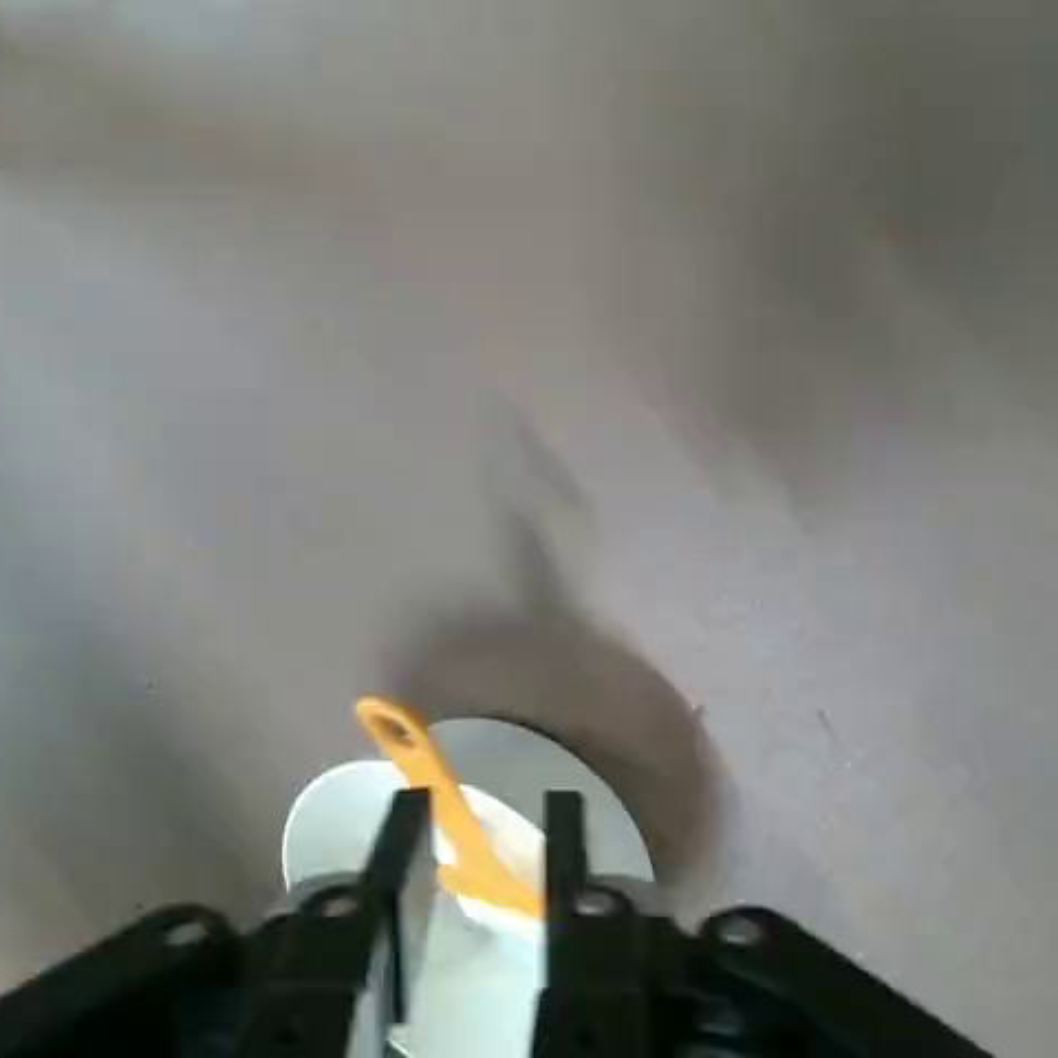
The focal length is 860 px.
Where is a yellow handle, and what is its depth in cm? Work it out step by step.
Position in the image: (477, 876)
Edge pixels: (363, 700), (503, 906)
Size in the image = √((503 - 363)² + (906 - 700)²) = 249 px
Actual size ≈ 6.7 cm
Distance from the camera = focal length · actual size / size in the image = 860 · 6.7 / 249 = 23.1 cm
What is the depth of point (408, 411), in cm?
24.2
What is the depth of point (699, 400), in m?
0.204
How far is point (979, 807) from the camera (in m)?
0.206
